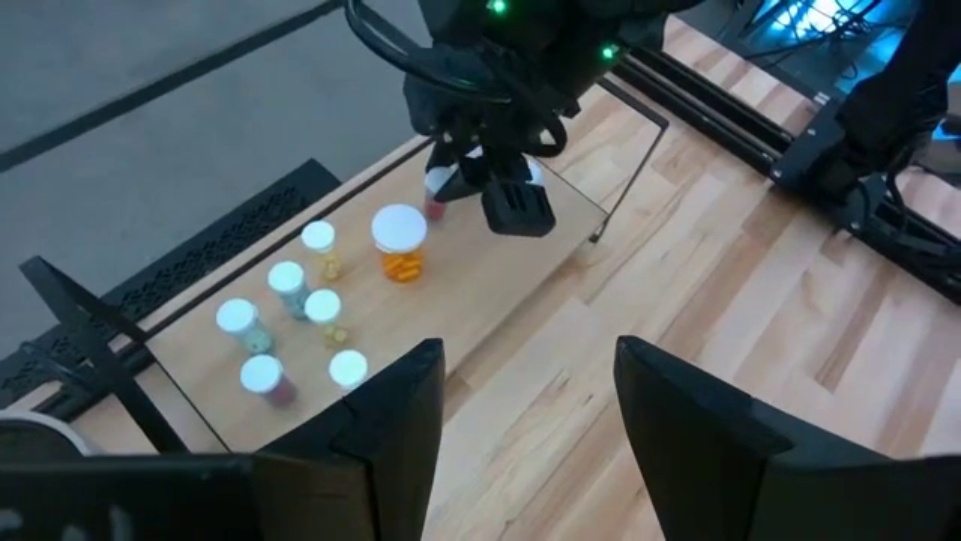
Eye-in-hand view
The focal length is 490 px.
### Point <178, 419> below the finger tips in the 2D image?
yes

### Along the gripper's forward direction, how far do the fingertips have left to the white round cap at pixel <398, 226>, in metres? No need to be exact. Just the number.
0.30

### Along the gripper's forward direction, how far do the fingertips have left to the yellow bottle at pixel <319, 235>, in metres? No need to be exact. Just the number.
0.29

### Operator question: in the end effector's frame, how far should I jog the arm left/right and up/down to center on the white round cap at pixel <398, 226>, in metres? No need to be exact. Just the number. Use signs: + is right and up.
[-0.08, -0.04]

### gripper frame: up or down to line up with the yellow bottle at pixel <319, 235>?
down

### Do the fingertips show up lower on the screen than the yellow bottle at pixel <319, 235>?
yes

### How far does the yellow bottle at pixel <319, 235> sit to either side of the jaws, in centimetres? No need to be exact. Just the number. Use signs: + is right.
-15

